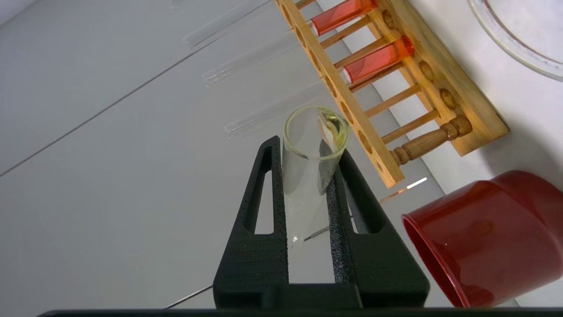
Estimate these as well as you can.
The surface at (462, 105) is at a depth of 211 mm.
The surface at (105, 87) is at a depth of 571 mm.
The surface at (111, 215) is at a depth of 517 mm.
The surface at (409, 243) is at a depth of 396 mm.
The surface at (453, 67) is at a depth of 212 mm.
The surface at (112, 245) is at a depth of 506 mm.
